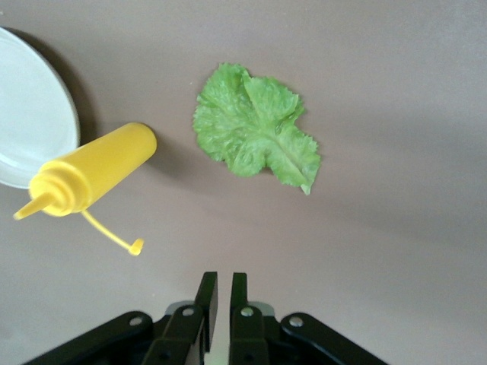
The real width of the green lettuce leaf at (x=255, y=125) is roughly 14.1 centimetres.
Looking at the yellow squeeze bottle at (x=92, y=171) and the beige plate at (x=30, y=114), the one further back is the beige plate.
